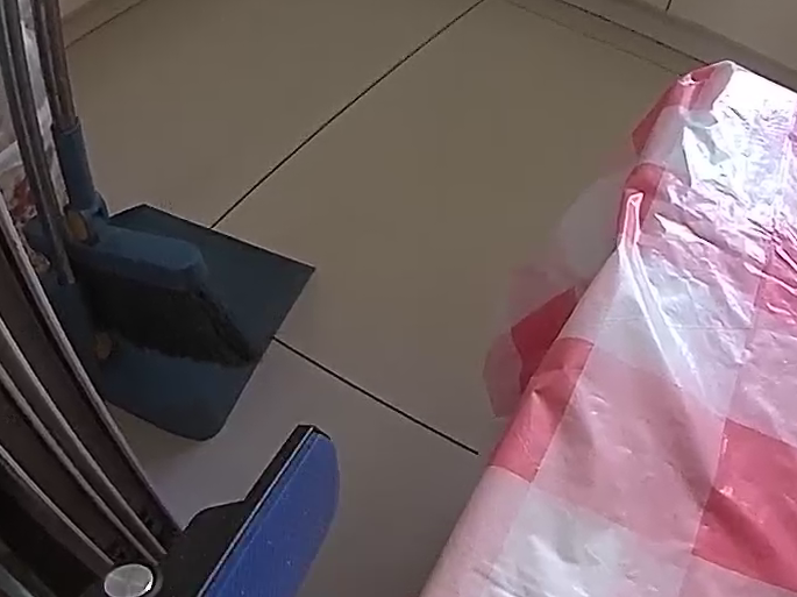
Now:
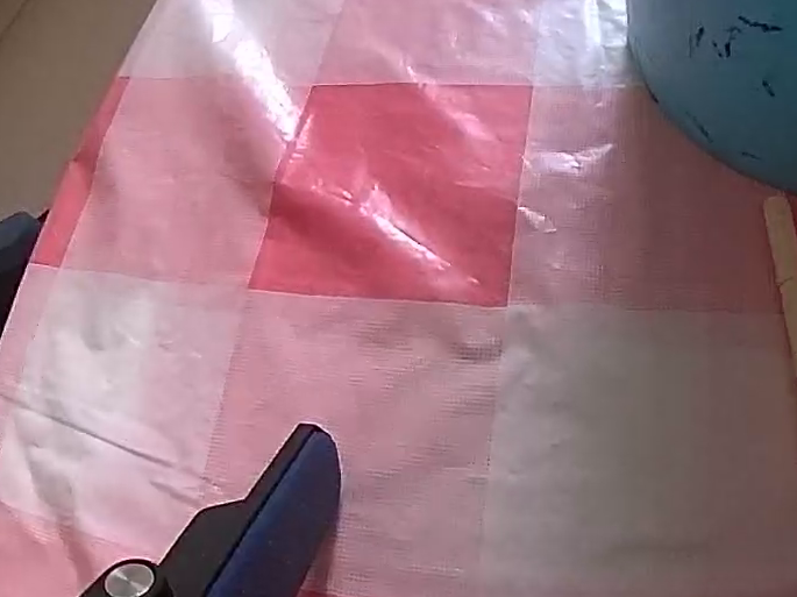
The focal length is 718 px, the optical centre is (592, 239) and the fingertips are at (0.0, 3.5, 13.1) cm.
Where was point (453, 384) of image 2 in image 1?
out of view
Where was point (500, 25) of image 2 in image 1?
out of view
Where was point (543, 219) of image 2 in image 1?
out of view
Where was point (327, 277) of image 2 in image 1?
[741, 562]
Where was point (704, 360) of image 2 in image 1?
out of view
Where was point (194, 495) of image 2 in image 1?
out of view
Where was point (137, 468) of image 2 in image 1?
out of view
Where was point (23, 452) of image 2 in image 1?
out of view
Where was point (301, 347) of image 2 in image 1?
out of view
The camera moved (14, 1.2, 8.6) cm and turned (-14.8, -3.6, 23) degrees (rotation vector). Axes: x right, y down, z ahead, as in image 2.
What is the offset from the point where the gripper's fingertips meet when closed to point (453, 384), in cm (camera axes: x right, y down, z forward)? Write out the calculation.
In image 1: out of view, so can't triangulate
Estimated depth: about 12.5 cm
Right of the camera = (x - centre x) * depth / focal length = (453 - 592) * 12.5 / 718 = -2.4 cm
Down from the camera = (y - centre y) * depth / focal length = (384 - 239) * 12.5 / 718 = 2.5 cm
From the fingertips = (right, down, depth) - fingertips = (-2.4, 2.5, 12.5) - (0.0, 3.5, 13.1) = (-2.4, -1.0, -0.6) cm
Would the fingertips close on that exact spot? maybe
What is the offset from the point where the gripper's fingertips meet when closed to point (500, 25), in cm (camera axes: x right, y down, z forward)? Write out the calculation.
In image 1: out of view, so can't triangulate
Estimated depth: about 17.2 cm
Right of the camera: about -2.3 cm
Down from the camera: about -5.3 cm
From the fingertips = (right, down, depth) - fingertips = (-2.3, -5.3, 17.2) - (0.0, 3.5, 13.1) = (-2.3, -8.8, 4.1) cm
Would the fingertips close on that exact spot? no
